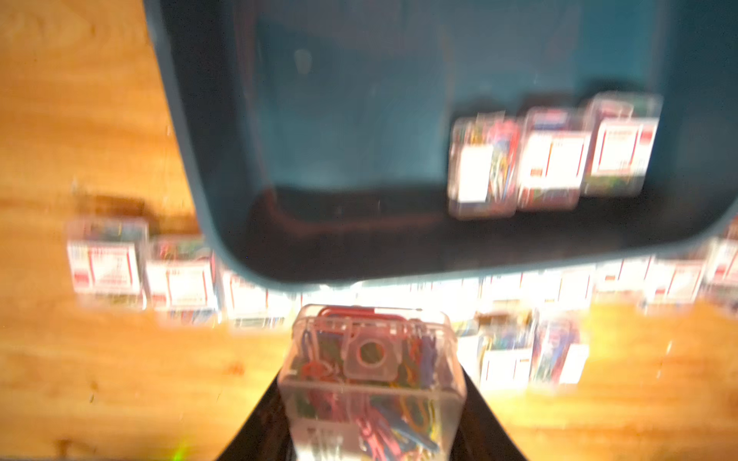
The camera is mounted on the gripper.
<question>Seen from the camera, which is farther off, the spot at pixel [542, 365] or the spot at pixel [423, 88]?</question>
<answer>the spot at pixel [542, 365]</answer>
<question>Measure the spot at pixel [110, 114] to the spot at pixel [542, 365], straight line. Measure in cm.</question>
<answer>42.1 cm</answer>
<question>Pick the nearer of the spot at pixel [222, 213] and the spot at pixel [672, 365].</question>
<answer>the spot at pixel [222, 213]</answer>
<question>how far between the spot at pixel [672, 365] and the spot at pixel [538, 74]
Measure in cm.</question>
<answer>34.8 cm</answer>
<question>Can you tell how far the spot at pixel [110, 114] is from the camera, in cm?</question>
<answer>19.3 cm</answer>
